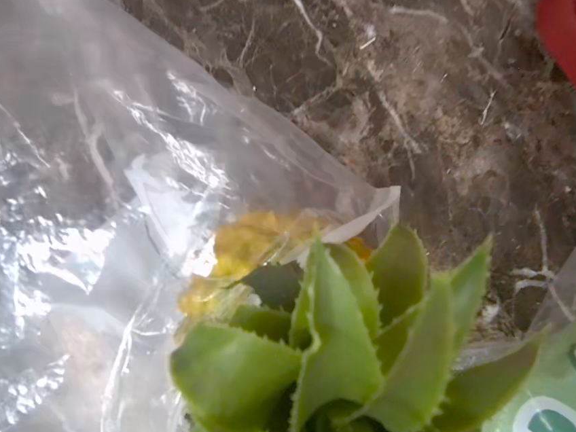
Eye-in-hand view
distance camera pixel (253, 181)
Answer in metres.
I'd estimate 0.305 metres.
What's the z-distance of pixel (331, 178) from the camera in metres?
Roughly 0.305 metres.
What distance separates pixel (342, 44) from the camera in metres?
0.316 metres from the camera.
Checking: how far is pixel (83, 413) from my camera right now in metres?
I'd say 0.292 metres.
Depth of pixel (92, 175) from the viewer in metres?
Depth: 0.307 metres.
Under 0.6 metres from the camera, pixel (363, 89)? Reply YES or NO.
YES
Estimate the distance between the camera and pixel (55, 58). Answer in metres.
Pixel (55, 58) sits about 0.315 metres away.
